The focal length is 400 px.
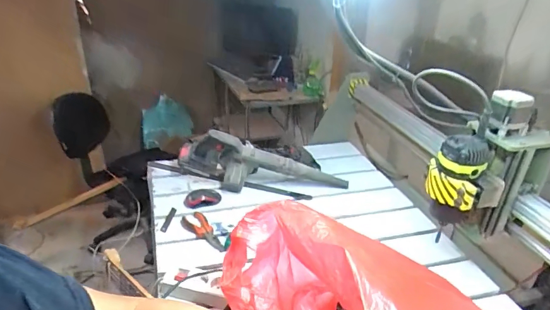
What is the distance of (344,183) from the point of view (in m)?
1.156

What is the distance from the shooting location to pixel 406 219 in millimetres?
1045

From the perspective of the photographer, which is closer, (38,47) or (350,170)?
(350,170)

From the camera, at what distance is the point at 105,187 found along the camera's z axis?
69.36 inches

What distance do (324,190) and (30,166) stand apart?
56.55 inches

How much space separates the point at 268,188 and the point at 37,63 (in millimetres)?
1313

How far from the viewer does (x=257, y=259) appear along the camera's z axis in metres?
0.703

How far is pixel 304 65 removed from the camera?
1.848 meters

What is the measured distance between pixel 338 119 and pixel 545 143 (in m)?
0.836

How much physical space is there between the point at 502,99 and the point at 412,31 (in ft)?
6.663

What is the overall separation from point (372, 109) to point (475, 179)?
1.888ft

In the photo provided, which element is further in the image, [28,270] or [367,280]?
[367,280]

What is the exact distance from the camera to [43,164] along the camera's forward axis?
5.946ft

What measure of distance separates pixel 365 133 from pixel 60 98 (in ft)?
4.413

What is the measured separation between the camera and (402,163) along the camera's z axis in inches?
53.46

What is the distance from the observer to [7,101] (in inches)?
69.65

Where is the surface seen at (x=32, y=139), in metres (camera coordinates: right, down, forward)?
(-1.113, -0.071, 1.795)

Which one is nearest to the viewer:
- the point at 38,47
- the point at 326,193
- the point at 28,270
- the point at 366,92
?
the point at 28,270

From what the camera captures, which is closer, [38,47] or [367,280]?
[367,280]

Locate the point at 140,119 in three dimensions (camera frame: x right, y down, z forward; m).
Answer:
(-0.731, -0.190, 2.150)

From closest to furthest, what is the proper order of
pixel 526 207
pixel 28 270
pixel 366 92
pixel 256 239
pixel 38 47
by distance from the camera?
pixel 28 270 → pixel 256 239 → pixel 526 207 → pixel 366 92 → pixel 38 47

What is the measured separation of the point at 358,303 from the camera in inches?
21.18

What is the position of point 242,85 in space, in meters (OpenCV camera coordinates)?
(-0.151, -0.325, 1.869)
